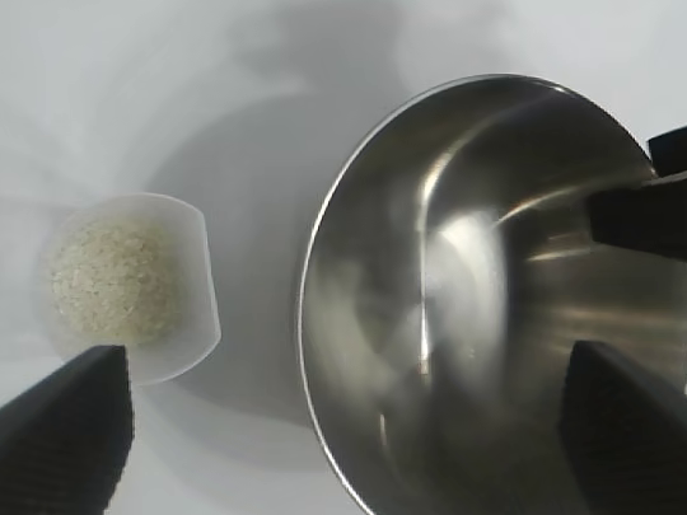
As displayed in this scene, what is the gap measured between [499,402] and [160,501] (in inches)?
6.99

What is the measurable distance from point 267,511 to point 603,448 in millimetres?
266

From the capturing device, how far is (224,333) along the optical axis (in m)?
0.336

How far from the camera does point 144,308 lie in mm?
319

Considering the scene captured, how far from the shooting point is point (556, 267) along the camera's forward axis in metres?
0.356

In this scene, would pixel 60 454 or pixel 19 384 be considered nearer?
pixel 60 454

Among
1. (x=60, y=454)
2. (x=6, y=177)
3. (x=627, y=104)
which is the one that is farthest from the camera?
(x=627, y=104)

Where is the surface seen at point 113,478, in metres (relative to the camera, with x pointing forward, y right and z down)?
(0.118, -0.040, 0.039)

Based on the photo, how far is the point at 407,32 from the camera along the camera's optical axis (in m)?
0.384

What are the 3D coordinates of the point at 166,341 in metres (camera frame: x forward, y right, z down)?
(0.321, -0.085, 0.040)

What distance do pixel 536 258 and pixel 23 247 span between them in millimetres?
257

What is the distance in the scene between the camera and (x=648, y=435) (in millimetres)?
93

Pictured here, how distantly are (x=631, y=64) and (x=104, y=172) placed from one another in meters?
0.351

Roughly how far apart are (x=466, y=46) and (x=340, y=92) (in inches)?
3.63

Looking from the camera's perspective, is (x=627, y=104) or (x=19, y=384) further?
(x=627, y=104)

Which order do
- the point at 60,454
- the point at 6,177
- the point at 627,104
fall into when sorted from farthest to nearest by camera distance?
the point at 627,104, the point at 6,177, the point at 60,454

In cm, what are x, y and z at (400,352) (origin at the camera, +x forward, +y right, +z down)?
(35.7, 3.1, 5.1)

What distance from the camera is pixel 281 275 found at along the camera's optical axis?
1.139ft

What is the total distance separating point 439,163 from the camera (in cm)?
34.2

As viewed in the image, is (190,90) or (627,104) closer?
(190,90)

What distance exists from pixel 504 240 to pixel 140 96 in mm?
205

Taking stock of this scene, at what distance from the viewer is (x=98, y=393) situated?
108 mm

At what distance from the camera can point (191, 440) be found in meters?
0.326
